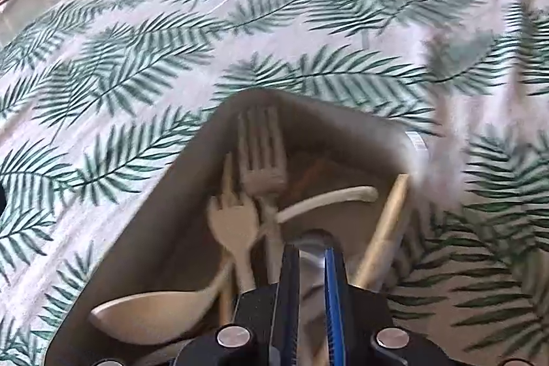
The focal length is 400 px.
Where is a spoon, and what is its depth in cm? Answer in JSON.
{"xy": [151, 316], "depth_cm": 16.5}
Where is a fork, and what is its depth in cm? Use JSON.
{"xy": [231, 216], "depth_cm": 20.8}
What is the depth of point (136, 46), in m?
0.371
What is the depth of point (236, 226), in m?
0.204
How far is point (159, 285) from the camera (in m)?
0.212
